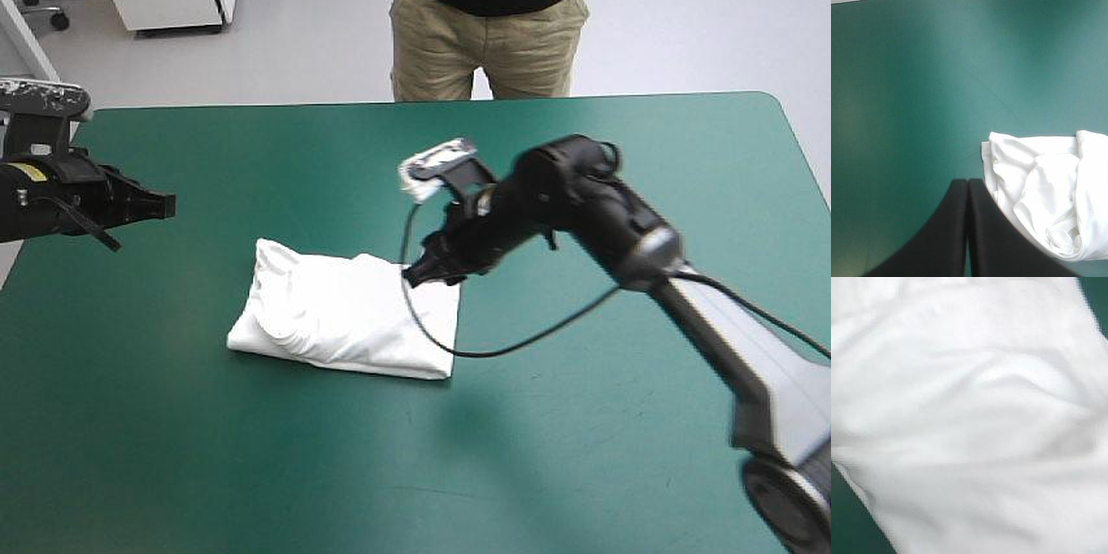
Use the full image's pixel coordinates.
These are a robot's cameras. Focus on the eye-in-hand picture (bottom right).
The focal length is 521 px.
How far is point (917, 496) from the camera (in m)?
0.281
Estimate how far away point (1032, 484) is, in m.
0.270
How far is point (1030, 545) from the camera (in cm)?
26.8
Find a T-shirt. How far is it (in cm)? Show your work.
Position in the image: (971, 437)
Edge pixels: (843, 476), (1077, 281)
Apparent size = √((1077 - 843)² + (476 - 281)²) = 305 px
Real size ≈ 17.4 cm
Distance = focal length × real size / apparent size = 521 × 17.4 / 305 = 29.7 cm
